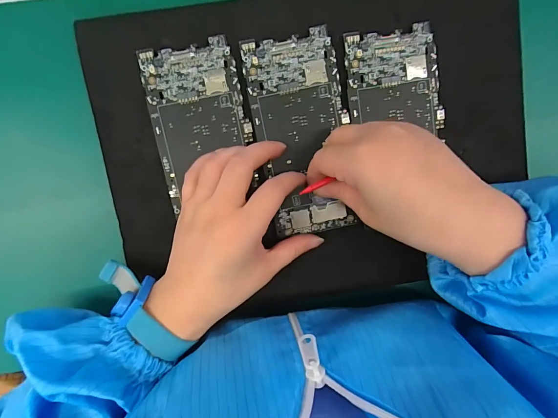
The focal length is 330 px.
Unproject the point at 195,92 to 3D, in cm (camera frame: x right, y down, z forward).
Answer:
(-6.5, -9.0, 25.2)

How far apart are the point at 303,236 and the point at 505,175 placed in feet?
0.598

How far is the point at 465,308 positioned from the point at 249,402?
149 millimetres

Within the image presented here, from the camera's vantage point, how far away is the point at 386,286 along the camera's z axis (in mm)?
295

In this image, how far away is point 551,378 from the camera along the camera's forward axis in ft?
0.660

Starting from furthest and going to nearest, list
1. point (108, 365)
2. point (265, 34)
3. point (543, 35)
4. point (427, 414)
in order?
point (543, 35), point (265, 34), point (108, 365), point (427, 414)

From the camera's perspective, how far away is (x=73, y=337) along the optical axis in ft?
0.723

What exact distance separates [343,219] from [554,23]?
33.8 centimetres

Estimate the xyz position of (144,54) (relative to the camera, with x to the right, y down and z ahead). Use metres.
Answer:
(-0.102, -0.117, 0.246)

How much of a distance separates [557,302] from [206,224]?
22.1 cm

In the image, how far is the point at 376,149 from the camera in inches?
7.38

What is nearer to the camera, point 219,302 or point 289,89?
point 219,302

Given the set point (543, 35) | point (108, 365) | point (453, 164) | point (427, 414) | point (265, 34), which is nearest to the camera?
point (427, 414)

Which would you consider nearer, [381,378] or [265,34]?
[381,378]

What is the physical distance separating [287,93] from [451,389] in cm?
22.5

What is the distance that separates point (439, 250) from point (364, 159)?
6.9cm

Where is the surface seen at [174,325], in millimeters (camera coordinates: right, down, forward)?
(-72, 81, 226)

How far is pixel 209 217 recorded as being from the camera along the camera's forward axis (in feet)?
0.738

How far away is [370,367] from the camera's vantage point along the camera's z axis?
193mm

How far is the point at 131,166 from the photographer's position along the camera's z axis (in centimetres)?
26.4

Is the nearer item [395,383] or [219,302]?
[395,383]

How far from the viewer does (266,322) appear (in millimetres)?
235

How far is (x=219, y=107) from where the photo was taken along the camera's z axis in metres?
0.256
